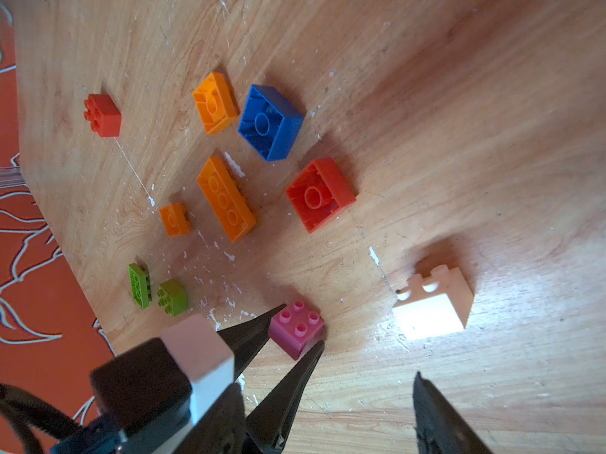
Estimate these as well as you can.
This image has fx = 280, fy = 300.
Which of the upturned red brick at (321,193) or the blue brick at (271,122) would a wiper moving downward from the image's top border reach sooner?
The blue brick

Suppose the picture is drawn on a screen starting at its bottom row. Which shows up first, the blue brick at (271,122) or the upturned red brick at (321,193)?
The upturned red brick

